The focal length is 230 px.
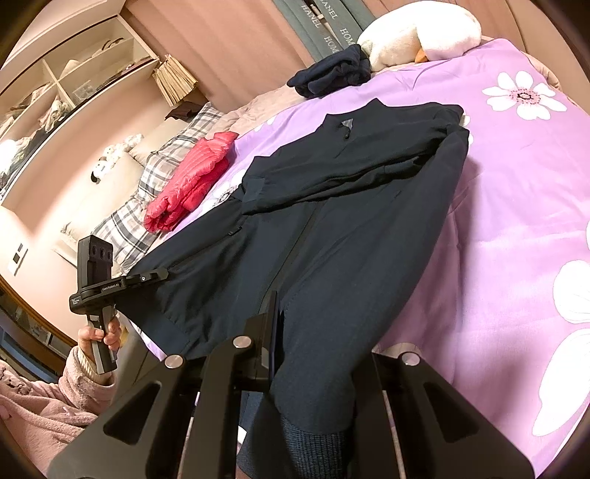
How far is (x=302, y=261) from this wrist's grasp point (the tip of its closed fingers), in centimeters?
15.4

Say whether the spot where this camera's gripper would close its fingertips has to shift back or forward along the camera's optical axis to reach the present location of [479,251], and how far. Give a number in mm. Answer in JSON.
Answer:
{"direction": "forward", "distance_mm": 40}

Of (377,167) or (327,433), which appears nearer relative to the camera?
(327,433)

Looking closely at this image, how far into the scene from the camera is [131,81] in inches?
44.19

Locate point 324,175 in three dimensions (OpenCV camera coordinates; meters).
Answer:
(0.053, -0.107, 0.363)

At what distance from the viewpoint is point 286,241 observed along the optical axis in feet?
1.09

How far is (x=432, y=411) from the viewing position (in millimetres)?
42

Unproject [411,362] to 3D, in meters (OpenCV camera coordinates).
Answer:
(0.043, 0.045, 0.066)

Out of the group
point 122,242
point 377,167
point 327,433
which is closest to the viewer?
point 327,433

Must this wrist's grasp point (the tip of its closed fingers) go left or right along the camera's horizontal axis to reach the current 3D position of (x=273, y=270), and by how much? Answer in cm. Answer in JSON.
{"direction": "left", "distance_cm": 2.7}

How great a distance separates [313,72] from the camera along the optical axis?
1.982 feet

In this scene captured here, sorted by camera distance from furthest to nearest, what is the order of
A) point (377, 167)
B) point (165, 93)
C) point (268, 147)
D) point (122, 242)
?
point (165, 93), point (122, 242), point (268, 147), point (377, 167)

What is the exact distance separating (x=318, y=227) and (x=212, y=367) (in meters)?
0.26

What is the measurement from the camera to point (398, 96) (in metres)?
0.49

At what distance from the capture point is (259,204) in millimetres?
441

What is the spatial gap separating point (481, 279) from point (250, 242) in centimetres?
33.9

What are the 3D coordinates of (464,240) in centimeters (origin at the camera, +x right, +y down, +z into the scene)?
(17.7, 0.1, 18.6)

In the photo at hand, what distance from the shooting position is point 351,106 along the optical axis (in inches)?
23.19

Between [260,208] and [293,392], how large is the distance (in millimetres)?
396

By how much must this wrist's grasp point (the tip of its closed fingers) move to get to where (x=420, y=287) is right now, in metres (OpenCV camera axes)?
(0.118, 0.008, 0.056)

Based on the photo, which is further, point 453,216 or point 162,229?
point 162,229

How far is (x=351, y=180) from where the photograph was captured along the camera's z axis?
0.33m

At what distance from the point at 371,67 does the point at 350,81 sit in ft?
0.42

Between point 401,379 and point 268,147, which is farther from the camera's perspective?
point 268,147

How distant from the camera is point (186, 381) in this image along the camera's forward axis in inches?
2.43

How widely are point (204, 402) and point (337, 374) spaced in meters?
0.04

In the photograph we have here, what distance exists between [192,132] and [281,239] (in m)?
1.28
